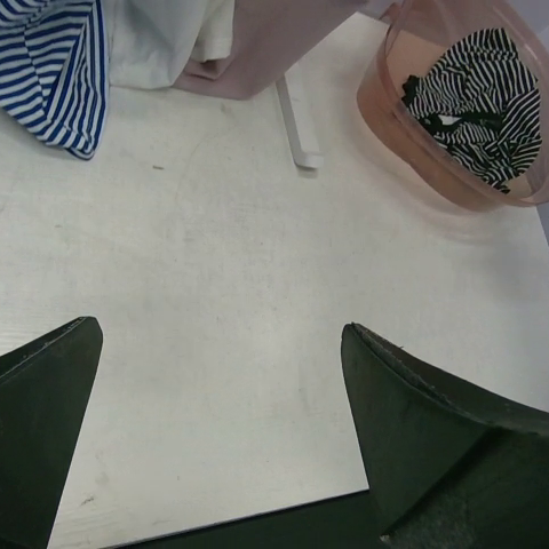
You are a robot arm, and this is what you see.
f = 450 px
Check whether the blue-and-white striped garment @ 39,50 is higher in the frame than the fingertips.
yes
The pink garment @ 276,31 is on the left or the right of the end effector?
right
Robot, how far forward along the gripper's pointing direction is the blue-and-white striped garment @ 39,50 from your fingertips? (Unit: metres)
0.308 metres
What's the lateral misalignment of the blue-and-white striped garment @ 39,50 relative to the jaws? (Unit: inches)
6.5 inches left
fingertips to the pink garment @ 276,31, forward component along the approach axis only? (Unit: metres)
0.401 metres
